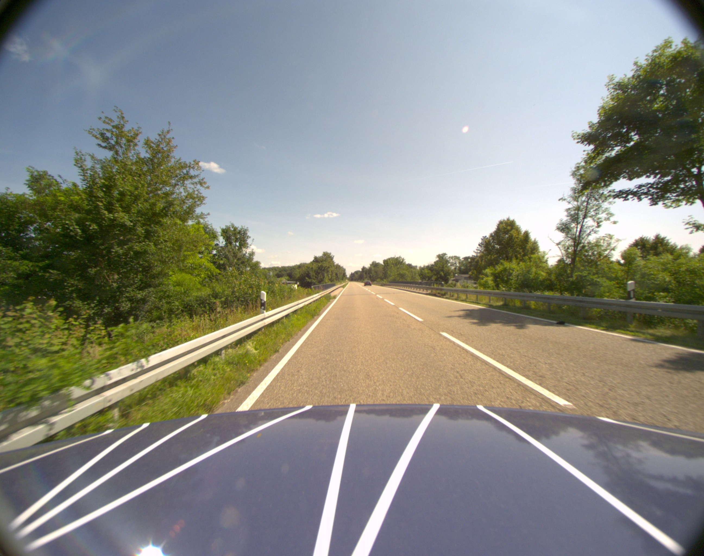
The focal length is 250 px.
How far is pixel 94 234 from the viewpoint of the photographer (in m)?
6.78

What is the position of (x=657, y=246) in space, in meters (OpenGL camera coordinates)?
(39.94, 4.42, -32.43)

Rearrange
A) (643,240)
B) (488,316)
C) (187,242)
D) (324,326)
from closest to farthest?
(324,326) < (488,316) < (187,242) < (643,240)

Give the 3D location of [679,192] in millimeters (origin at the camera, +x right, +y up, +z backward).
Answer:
(13349, 3611, -10119)

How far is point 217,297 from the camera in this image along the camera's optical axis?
37.1 ft

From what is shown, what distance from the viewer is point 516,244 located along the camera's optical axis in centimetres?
3019

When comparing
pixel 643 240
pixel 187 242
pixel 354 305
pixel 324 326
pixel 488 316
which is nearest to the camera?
pixel 324 326

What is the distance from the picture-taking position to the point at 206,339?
7538 mm

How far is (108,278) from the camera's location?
9.56 meters

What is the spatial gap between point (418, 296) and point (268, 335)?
692 inches

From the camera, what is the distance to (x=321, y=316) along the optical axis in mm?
11676

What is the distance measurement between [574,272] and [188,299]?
24.8 m

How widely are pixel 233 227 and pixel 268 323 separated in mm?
19007

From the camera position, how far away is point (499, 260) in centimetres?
2935

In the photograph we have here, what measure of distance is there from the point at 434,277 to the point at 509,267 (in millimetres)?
29990

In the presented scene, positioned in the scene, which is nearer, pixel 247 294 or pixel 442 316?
pixel 442 316

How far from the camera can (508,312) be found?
36.2 feet

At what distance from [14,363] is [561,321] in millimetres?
13300

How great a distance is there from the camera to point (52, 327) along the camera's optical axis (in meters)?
4.94

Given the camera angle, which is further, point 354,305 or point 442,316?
point 354,305

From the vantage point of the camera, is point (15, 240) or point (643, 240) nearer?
point (15, 240)

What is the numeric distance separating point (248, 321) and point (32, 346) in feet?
19.7

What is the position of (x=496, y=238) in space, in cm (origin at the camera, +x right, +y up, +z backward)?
(1883, 561, -3263)
